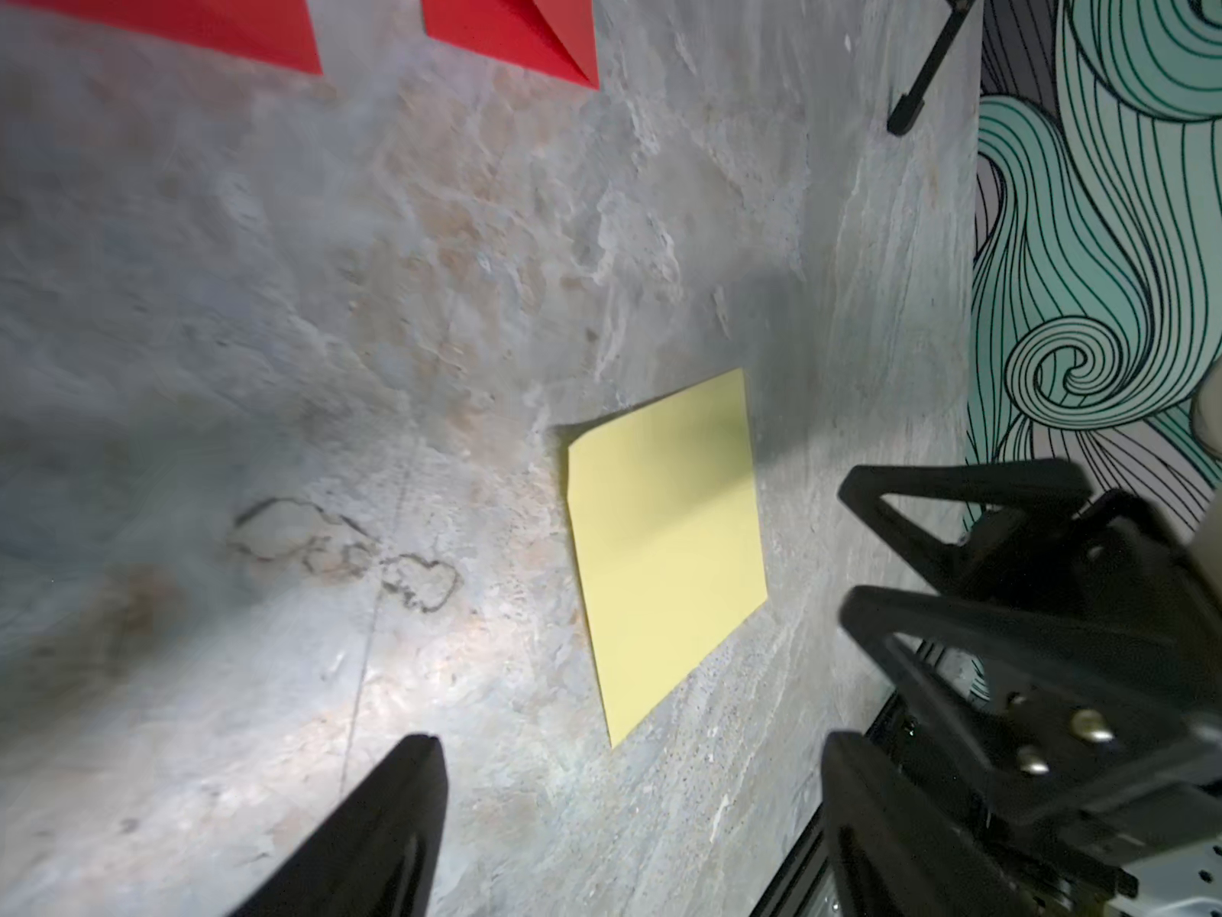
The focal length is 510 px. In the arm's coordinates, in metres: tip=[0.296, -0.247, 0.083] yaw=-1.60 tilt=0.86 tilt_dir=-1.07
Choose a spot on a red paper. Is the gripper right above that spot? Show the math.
Red paper: at (531, 33)
Where the gripper would land: (442, 636)
Offset right in the picture ≈ 0.029 m
Offset up in the picture ≈ 0.169 m
Picture right, in the arm's axes = (cos(yaw), sin(yaw)) = (cos(-1.60), sin(-1.60)) = (-0.029, -1.000)
Picture up, in the arm's axes = (-sin(yaw), cos(yaw)) = (1.000, -0.029)
Move = offset right · picture right + offset up · picture up = 0.029 · (-0.029, -1.000) + 0.169 · (1.000, -0.029) = (0.168, -0.034) m
Target = tip + move = (0.296, -0.247) + (0.168, -0.034) = (0.464, -0.281) m
Length of the move = √(0.168² + (-0.034)²) = 0.171 m
Lined up (within 0.02 m)? 0.171 ≥ 0.02, so no
